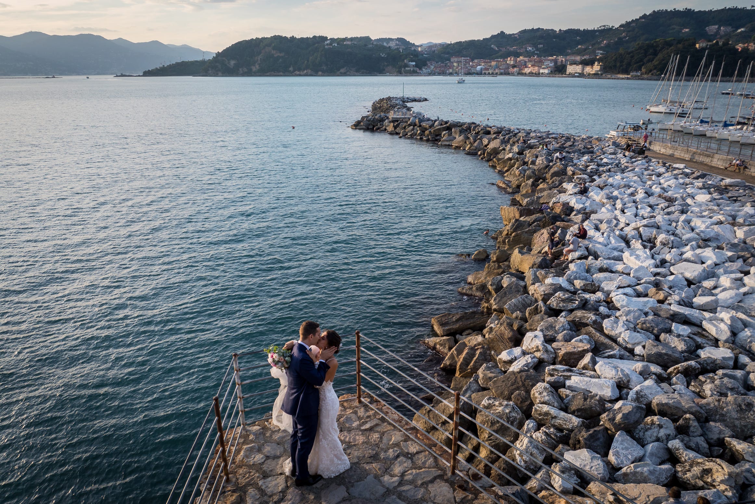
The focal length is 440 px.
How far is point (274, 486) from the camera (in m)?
6.043
